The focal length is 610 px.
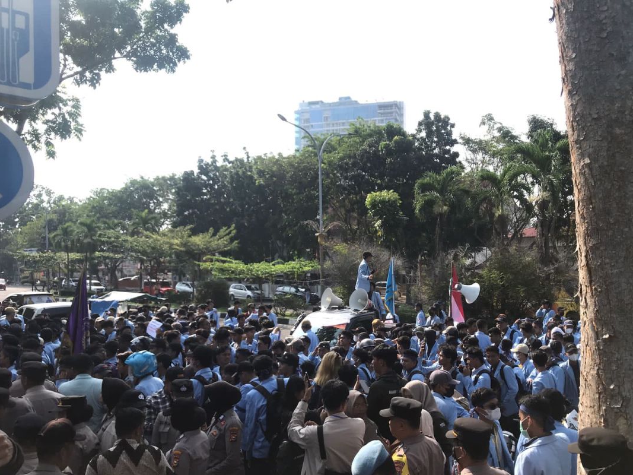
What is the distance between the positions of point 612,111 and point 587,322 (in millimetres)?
1078

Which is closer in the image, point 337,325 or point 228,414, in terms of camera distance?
point 228,414

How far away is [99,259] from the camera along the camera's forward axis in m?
48.6

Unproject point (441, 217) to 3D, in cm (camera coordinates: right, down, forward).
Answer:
(648, -106, 3147)

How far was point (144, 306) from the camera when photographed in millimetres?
16698

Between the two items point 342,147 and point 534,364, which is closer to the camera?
point 534,364

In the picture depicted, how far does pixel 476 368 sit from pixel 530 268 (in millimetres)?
14392

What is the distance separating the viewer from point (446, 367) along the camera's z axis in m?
7.06

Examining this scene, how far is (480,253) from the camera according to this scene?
37.0 m

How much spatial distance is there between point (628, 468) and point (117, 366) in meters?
5.96

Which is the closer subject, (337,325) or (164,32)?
(337,325)

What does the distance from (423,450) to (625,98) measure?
2.31 m

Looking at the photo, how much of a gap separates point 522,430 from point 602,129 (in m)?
2.31

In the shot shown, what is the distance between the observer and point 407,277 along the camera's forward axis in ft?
95.5

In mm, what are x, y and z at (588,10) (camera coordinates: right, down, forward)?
(1404, -1170, 3133)

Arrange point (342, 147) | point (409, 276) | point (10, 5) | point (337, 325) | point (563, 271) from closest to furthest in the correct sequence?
point (10, 5) < point (337, 325) < point (563, 271) < point (409, 276) < point (342, 147)

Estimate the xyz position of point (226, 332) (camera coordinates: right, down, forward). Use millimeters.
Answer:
(-1280, 1353, 8747)

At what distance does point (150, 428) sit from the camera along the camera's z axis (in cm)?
539

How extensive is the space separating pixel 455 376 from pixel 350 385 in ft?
6.34

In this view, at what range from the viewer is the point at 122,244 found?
4585 cm

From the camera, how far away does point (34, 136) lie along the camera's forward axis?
650 inches

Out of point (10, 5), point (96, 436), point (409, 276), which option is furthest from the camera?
point (409, 276)

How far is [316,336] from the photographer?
11.1m
